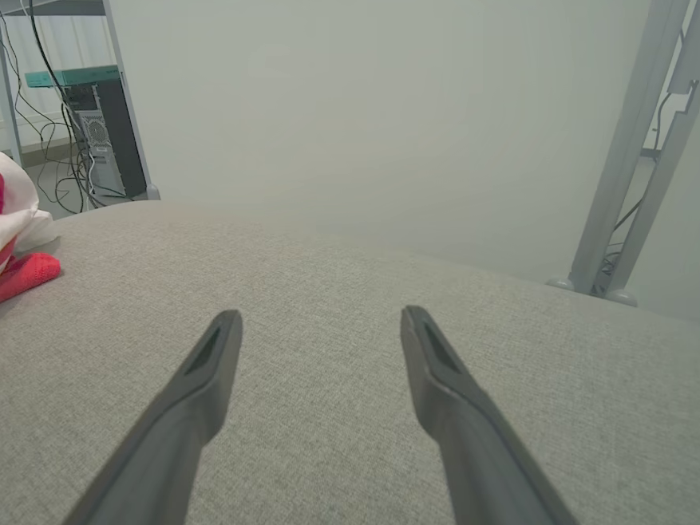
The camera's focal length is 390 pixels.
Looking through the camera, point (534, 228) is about 56.5 cm away.
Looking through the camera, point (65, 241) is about 37.3 cm away.
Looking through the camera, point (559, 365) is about 21.5 cm away.
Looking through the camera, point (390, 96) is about 59.2 cm away.
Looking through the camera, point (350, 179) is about 67.8 cm away.
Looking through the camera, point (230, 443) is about 16.1 cm away.
